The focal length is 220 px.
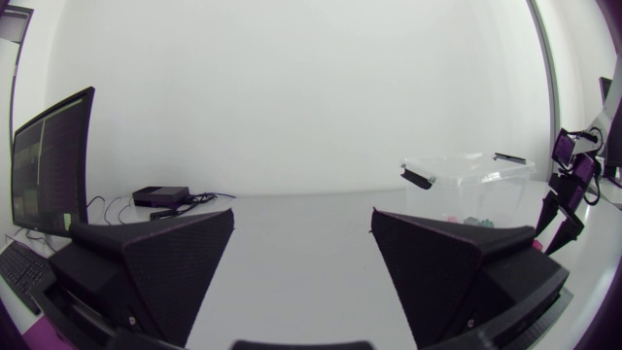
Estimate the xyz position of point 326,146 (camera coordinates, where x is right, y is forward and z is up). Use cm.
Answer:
(8.6, 78.5, 4.4)

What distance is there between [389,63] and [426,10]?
0.345 metres

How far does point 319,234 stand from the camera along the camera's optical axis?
0.503 m

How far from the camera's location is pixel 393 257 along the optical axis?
8.0 cm

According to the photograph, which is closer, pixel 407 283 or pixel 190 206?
pixel 407 283

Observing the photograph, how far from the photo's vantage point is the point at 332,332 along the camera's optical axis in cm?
21.8

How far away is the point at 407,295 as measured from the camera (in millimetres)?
66

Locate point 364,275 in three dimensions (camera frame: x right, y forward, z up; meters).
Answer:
(0.109, 0.332, -0.202)

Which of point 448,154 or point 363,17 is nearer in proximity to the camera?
point 363,17

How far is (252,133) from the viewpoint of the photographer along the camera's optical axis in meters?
0.796

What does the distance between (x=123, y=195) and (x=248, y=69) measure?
881 millimetres

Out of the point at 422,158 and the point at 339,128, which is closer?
the point at 422,158

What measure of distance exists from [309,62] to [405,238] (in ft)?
2.522

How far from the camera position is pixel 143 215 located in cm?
62.2

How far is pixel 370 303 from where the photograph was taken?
26.2 cm

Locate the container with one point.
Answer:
(466, 170)

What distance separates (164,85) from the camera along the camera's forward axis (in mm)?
787

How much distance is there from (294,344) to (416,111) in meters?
0.809
